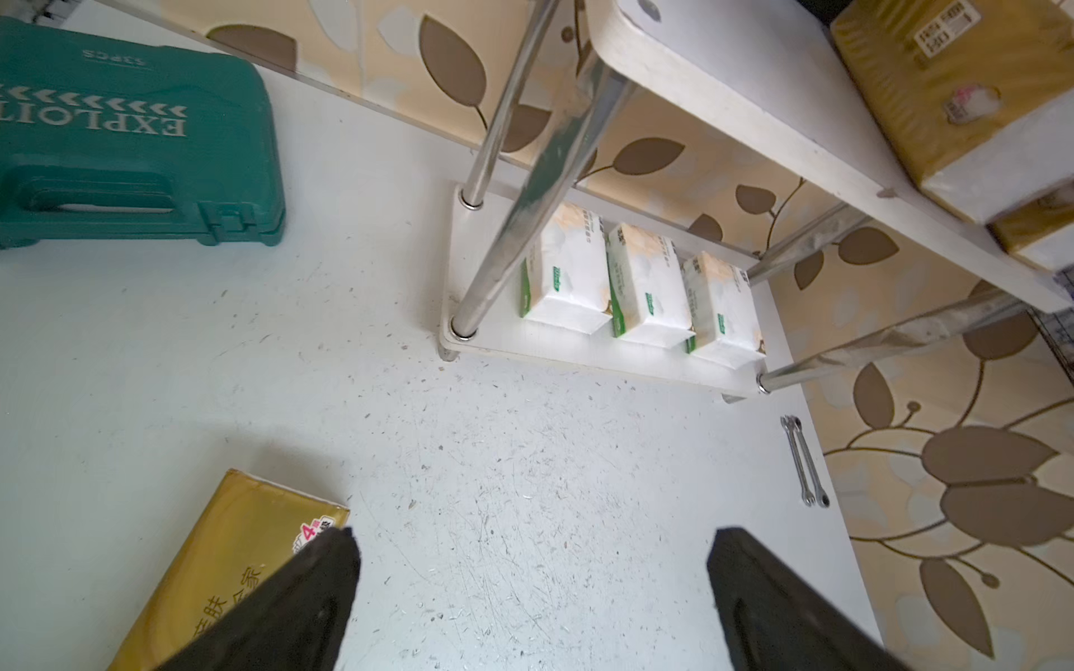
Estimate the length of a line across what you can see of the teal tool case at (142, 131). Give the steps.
Real span ~ 17.9 cm
Opposite edges: (142, 45), (142, 238)
Span in pixels = 238 - 45 = 193 px
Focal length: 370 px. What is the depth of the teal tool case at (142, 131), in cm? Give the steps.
Distance from the camera = focal length * real span / span in pixels = 370 * 17.9 / 193 = 34.3 cm
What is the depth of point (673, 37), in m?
0.15
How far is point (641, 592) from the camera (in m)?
0.42
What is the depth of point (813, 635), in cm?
6.3
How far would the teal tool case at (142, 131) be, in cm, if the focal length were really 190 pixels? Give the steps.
Distance from the camera = focal length * real span / span in pixels = 190 * 17.9 / 193 = 17.6 cm
